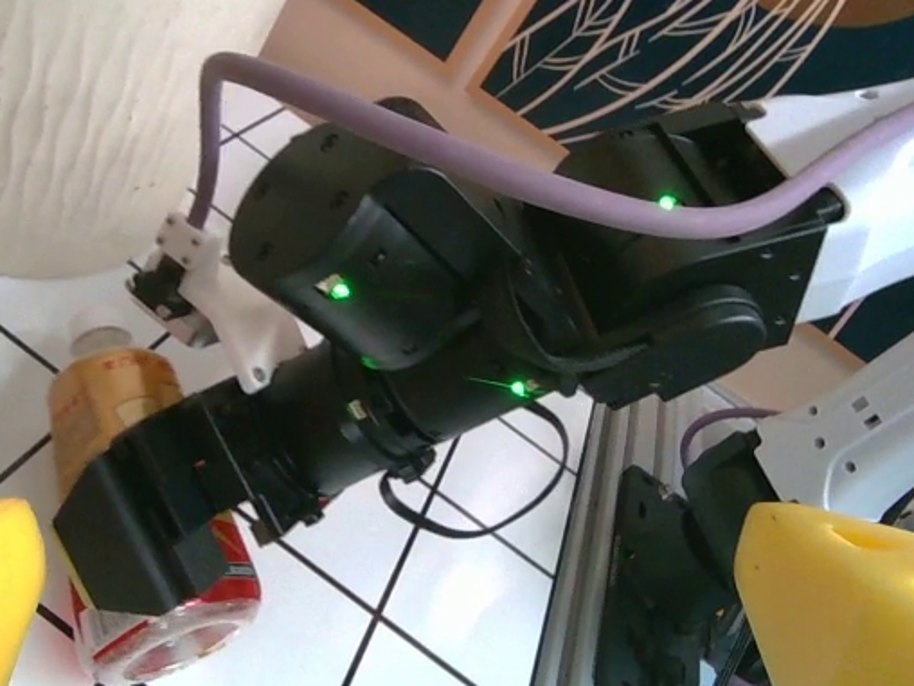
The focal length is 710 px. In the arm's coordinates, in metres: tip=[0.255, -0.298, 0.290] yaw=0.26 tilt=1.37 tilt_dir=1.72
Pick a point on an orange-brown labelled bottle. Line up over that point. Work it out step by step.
Orange-brown labelled bottle: pixel (117, 382)
Going straight down, the gripper lands: below the image
Error right in the image: about -0.037 m
Error up in the image: about 0.181 m
Image right, in the arm's axes = (cos(yaw), sin(yaw)) = (cos(0.26), sin(0.26)) = (0.966, 0.257)
Image up, in the arm's axes = (-sin(yaw), cos(yaw)) = (-0.257, 0.966)
Move = error right * image right + error up * image up = -0.037 * (0.966, 0.257) + 0.181 * (-0.257, 0.966) = (-0.082, 0.165) m
Goal = tip + move = (0.255, -0.298) + (-0.082, 0.165) = (0.173, -0.133) m
Distance to move = sqrt((-0.082)^2 + 0.165^2) = 0.184 m
Lined up already (within 0.02 m)? 0.184 >= 0.02, so no
